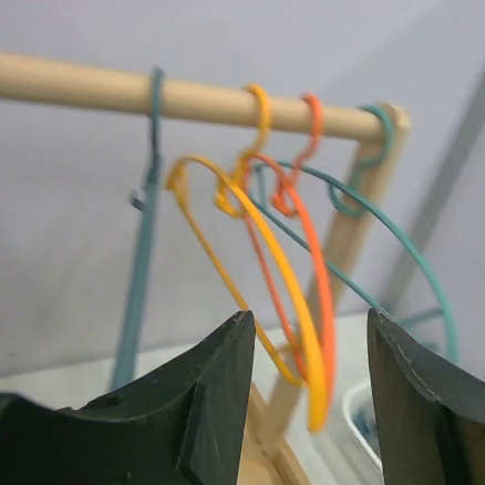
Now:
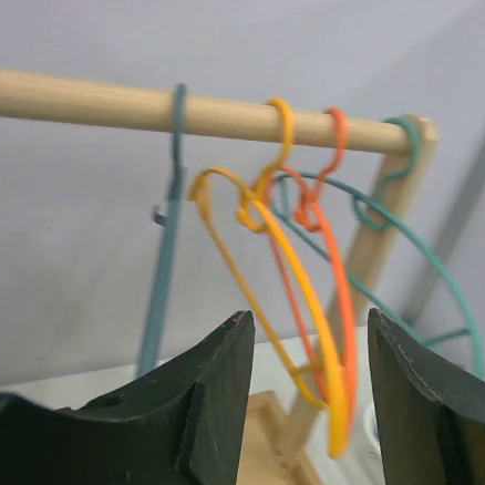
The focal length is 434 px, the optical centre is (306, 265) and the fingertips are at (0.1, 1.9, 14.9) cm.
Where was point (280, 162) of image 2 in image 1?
[257, 149]
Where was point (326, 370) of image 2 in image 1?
[305, 351]
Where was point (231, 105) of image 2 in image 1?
[209, 89]
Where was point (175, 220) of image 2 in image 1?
[153, 209]
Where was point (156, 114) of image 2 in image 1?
[134, 97]
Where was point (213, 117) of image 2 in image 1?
[190, 102]
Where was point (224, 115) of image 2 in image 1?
[202, 99]
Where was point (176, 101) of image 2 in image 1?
[154, 84]
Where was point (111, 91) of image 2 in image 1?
[88, 72]
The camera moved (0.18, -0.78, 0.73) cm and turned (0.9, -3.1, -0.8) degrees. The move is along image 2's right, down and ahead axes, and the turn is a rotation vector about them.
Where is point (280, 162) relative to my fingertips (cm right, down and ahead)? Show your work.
In image 1: (257, 149)
Lens distortion: small
Corrected for the turn = (257, 149) rotated by (-0.9, 3.1, 0.8) degrees = (282, 156)
Parallax in y = 156 - 162 = -6 px, too small to triangulate
Depth ≈ 34.8 cm
Right of the camera = (x - centre x) · depth / focal length = (280 - 306) · 34.8 / 434 = -2.1 cm
Down from the camera = (y - centre y) · depth / focal length = (162 - 265) · 34.8 / 434 = -8.3 cm
From the fingertips = (right, down, depth) - fingertips = (-2.1, -8.3, 34.8) - (0.1, 1.9, 14.9) = (-2.2, -10.2, 19.9) cm
Between the fingers? no
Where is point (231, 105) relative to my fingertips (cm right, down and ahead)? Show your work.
In image 1: (209, 89)
Lens distortion: small
Corrected for the turn = (209, 89) rotated by (-0.9, 3.1, 0.8) degrees = (236, 98)
Parallax in y = 98 - 105 = -7 px, too small to triangulate
Depth ≈ 31.4 cm
Right of the camera = (x - centre x) · depth / focal length = (231 - 306) · 31.4 / 434 = -5.4 cm
Down from the camera = (y - centre y) · depth / focal length = (105 - 265) · 31.4 / 434 = -11.6 cm
From the fingertips = (right, down, depth) - fingertips = (-5.4, -11.6, 31.4) - (0.1, 1.9, 14.9) = (-5.5, -13.5, 16.5) cm
Between the fingers? no
